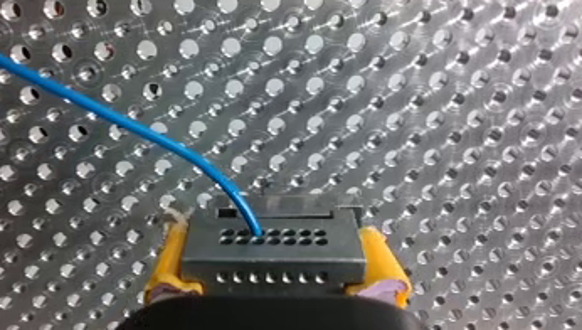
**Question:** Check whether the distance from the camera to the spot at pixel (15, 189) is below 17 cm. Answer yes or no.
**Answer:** No

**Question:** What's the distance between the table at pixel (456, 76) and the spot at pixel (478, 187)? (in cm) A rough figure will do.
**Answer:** About 6 cm

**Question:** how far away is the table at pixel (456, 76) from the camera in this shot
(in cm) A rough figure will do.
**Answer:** About 25 cm

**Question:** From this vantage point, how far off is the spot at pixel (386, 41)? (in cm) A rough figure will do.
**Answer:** About 24 cm

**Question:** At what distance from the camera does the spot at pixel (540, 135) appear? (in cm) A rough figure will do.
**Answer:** About 26 cm

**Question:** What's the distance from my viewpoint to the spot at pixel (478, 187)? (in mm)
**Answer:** About 273 mm

